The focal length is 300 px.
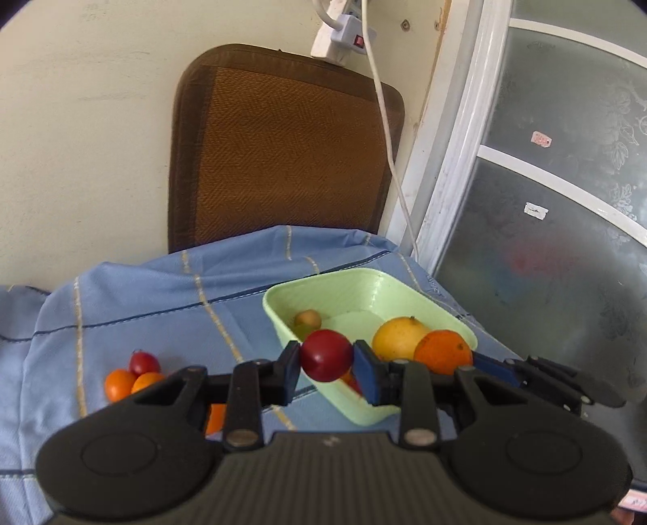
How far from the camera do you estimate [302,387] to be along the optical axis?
25.0 centimetres

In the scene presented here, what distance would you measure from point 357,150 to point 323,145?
0.218 ft

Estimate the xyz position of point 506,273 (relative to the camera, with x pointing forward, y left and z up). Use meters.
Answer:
(0.454, -0.301, 0.007)

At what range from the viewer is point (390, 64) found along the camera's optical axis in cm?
39.8

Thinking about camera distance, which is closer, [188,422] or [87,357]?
[188,422]

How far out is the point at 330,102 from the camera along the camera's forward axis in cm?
35.6

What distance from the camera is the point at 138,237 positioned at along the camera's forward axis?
0.324 metres

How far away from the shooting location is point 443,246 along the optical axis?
53.4 centimetres

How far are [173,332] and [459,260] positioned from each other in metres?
0.480

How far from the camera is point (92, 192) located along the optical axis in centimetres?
25.8

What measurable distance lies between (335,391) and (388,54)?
490 millimetres

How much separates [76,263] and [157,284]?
0.427ft

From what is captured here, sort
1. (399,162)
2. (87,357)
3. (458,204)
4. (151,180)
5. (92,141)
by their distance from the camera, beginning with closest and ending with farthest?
(87,357) < (92,141) < (151,180) < (458,204) < (399,162)

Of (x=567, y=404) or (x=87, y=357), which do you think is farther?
(x=87, y=357)

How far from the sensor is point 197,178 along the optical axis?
318mm

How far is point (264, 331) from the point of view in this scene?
305 mm

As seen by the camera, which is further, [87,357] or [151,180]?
[151,180]

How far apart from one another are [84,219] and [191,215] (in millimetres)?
143

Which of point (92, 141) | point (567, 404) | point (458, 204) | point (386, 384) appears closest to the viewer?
point (386, 384)

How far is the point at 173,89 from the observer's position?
0.255m

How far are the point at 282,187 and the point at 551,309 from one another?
46.2 centimetres

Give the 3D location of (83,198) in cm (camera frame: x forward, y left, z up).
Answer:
(25.3, 28.8, 9.3)

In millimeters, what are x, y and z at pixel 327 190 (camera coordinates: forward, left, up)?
(448, 5, 134)
